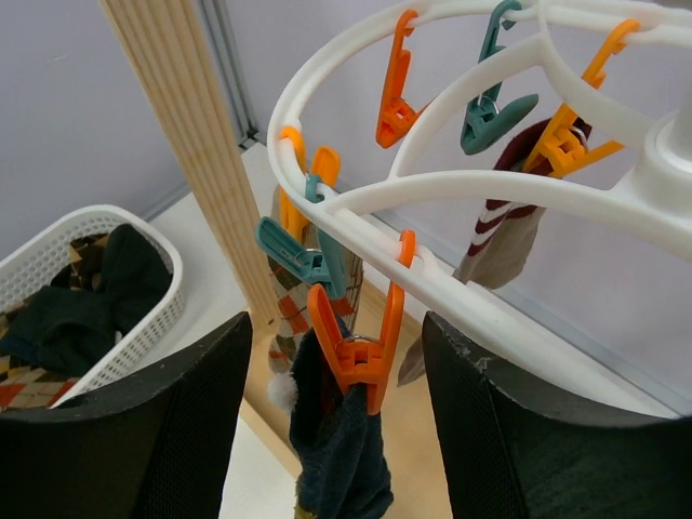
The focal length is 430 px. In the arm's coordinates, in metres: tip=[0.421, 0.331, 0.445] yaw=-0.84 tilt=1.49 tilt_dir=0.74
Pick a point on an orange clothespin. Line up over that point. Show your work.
Orange clothespin: at (359, 359)
Where the gripper would land: (335, 320)
Gap right in the image: about 0.009 m
Gap up in the image: about -0.011 m
Image right, in the arm's axes = (cos(yaw), sin(yaw)) = (cos(-0.84), sin(-0.84)) = (0.667, -0.745)
Image up, in the arm's axes = (-sin(yaw), cos(yaw)) = (0.745, 0.667)
Move = gap right * image right + gap up * image up = 0.009 * (0.667, -0.745) + (-0.011) * (0.745, 0.667) = (-0.002, -0.014) m
Goal = tip + move = (0.421, 0.331) + (-0.002, -0.014) = (0.419, 0.317) m
Length of the move = sqrt((-0.002)^2 + (-0.014)^2) = 0.014 m
Lined up already (within 0.02 m)? 0.014 < 0.02, so yes
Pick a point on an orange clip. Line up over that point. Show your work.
Orange clip: at (397, 116)
Where the gripper would land: (335, 320)
Gap right in the image: about 0.030 m
Gap up in the image: about 0.116 m
Image right, in the arm's axes = (cos(yaw), sin(yaw)) = (cos(-0.84), sin(-0.84)) = (0.667, -0.745)
Image up, in the arm's axes = (-sin(yaw), cos(yaw)) = (0.745, 0.667)
Move = gap right * image right + gap up * image up = 0.030 * (0.667, -0.745) + 0.116 * (0.745, 0.667) = (0.106, 0.055) m
Goal = tip + move = (0.421, 0.331) + (0.106, 0.055) = (0.527, 0.386) m
Length of the move = sqrt(0.106^2 + 0.055^2) = 0.119 m
Lined up already (within 0.02 m)? 0.119 >= 0.02, so no
